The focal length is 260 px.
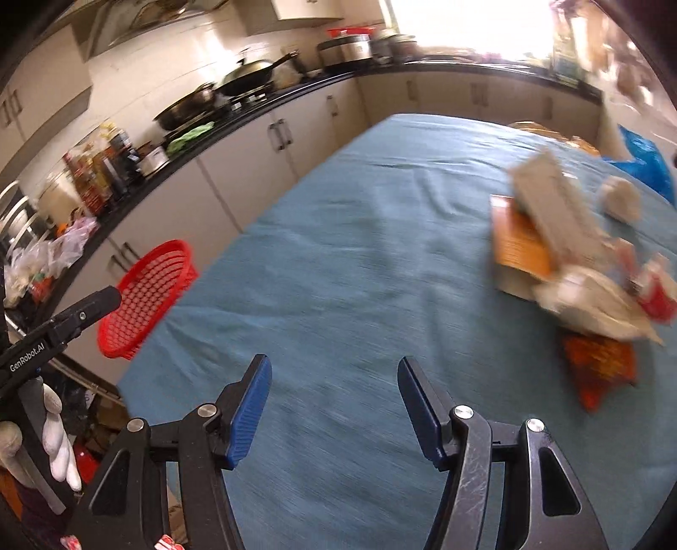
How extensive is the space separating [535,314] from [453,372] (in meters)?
0.082

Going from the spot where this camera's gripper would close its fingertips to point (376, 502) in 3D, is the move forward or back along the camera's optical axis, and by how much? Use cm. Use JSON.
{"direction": "back", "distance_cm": 2.1}

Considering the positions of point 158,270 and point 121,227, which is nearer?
point 158,270

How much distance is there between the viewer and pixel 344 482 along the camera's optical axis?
0.395 feet

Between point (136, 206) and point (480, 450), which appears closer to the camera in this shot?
point (480, 450)

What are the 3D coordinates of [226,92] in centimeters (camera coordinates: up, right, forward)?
(99.7, -53.2, 92.8)

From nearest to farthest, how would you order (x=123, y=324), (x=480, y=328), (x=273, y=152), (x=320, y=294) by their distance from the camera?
1. (x=480, y=328)
2. (x=320, y=294)
3. (x=123, y=324)
4. (x=273, y=152)

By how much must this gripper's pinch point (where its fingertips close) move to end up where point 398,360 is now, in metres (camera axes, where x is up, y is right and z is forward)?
(-0.008, 0.041, 0.032)

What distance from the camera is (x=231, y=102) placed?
995 millimetres

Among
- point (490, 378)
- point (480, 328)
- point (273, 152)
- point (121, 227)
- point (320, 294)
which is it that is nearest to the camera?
point (490, 378)

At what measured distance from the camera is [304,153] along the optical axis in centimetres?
111.1

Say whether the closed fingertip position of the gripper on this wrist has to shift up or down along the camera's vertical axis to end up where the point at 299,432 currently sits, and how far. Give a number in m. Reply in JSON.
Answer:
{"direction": "down", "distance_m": 0.053}

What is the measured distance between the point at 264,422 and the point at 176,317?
161 millimetres

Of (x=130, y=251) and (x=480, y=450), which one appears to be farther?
(x=130, y=251)

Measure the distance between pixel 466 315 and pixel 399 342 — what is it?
0.174ft

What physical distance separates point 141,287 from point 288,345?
356 millimetres

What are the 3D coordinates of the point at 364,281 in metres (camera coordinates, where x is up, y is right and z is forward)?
(0.008, 0.025, 0.208)

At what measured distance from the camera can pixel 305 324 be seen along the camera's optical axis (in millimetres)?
197

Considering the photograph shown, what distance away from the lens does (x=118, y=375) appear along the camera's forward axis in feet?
2.116

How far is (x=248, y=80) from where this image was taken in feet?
2.927

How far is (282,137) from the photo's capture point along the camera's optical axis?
967 mm

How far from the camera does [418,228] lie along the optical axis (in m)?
0.232

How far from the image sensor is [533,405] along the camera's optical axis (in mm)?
114

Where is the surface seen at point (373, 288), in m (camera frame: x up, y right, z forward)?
(0.002, 0.032, 0.202)

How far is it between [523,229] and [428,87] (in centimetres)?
144.1

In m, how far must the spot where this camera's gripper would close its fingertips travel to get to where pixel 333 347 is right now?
0.050
